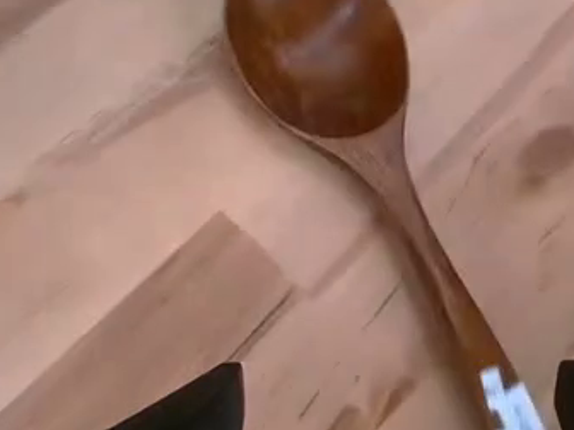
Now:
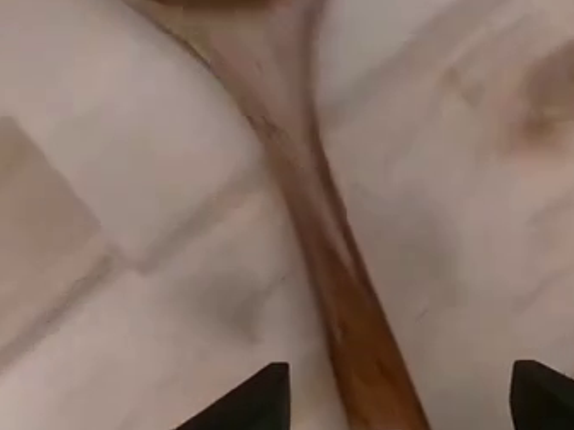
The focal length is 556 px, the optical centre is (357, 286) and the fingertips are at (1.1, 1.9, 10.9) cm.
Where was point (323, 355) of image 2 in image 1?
[430, 336]
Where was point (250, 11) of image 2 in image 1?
[367, 134]
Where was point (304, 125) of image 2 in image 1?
[408, 192]
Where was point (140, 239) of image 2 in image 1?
[309, 277]
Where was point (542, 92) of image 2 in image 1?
[531, 162]
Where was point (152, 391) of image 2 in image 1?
[327, 373]
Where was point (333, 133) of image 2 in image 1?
[416, 198]
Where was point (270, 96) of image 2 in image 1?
[386, 178]
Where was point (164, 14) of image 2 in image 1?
[321, 141]
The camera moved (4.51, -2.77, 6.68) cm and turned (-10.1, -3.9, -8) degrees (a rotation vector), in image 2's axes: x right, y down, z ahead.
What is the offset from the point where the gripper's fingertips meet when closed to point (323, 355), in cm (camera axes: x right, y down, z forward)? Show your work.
Match in image 1: (430, 336)
Lens distortion: small
Without the rotation = (430, 336) rotated by (10.1, 3.9, 8) degrees = (468, 250)
Shift in x = 468 - 323 = 145 px
Pixels from centre = 468 - 357 = 111 px
Depth = (focal length · move right - pixels from centre · move ahead) / shift = (556 · 4.51 - 111 · 6.68) / 145 = (2507.56 - 741.48) / 145 = 1766.08 / 145 = 12.2 cm
Right of the camera = (x - centre x) · depth / focal length = (323 - 357) · 12.2 / 556 = -0.7 cm
Down from the camera = (y - centre y) · depth / focal length = (355 - 286) · 12.2 / 556 = 1.5 cm
From the fingertips = (right, down, depth) - fingertips = (-0.7, 1.5, 12.2) - (1.1, 1.9, 10.9) = (-1.8, -0.4, 1.3) cm
Between the fingers? maybe
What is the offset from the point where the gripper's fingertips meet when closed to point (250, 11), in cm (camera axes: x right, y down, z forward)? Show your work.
Match in image 1: (367, 134)
Lens distortion: small
Without the rotation = (367, 134) rotated by (10.1, 3.9, 8) degrees = (437, 27)
Shift in x = 437 - 250 = 187 px
Pixels from centre = 437 - 357 = 80 px
Depth = (focal length · move right - pixels from centre · move ahead) / shift = (556 · 4.51 - 80 · 6.68) / 187 = (2507.56 - 534.4) / 187 = 1973.16 / 187 = 10.6 cm
Right of the camera = (x - centre x) · depth / focal length = (250 - 357) · 10.6 / 556 = -2.0 cm
Down from the camera = (y - centre y) · depth / focal length = (11 - 286) · 10.6 / 556 = -5.2 cm
From the fingertips = (right, down, depth) - fingertips = (-2.0, -5.2, 10.6) - (1.1, 1.9, 10.9) = (-3.1, -7.1, -0.3) cm
Between the fingers? no
